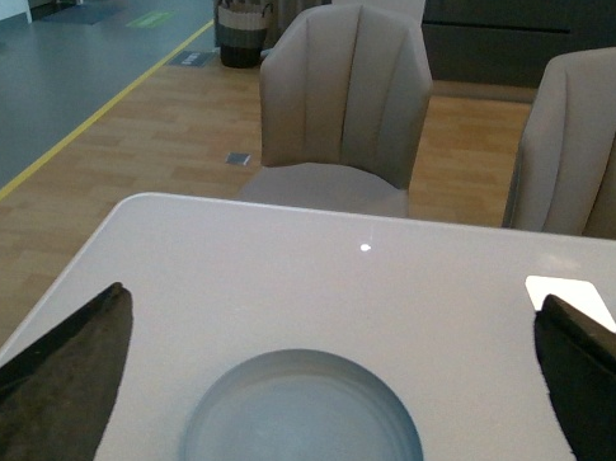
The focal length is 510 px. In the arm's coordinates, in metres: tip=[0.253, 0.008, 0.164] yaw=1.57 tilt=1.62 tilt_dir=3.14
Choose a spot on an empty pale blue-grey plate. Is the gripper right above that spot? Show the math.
Empty pale blue-grey plate: at (301, 426)
Going straight down, the gripper lands: below the image
Error right in the image ≈ 0.018 m
Error up in the image ≈ 0.233 m
Image right, in the arm's axes = (cos(yaw), sin(yaw)) = (cos(1.57), sin(1.57)) = (0.001, 1.000)
Image up, in the arm's axes = (-sin(yaw), cos(yaw)) = (-1.000, 0.001)
Move = error right × image right + error up × image up = 0.018 × (0.001, 1.000) + 0.233 × (-1.000, 0.001) = (-0.233, 0.018) m
Target = tip + move = (0.253, 0.008) + (-0.233, 0.018) = (0.020, 0.026) m
Length of the move = √((-0.233)² + 0.018²) = 0.234 m
Lined up (within 0.02 m)? 0.234 ≥ 0.02, so no
